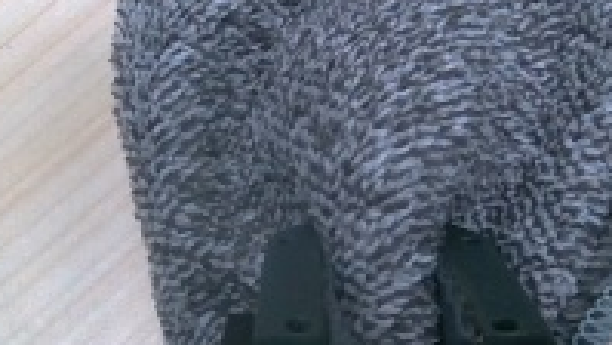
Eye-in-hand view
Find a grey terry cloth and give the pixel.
column 413, row 100
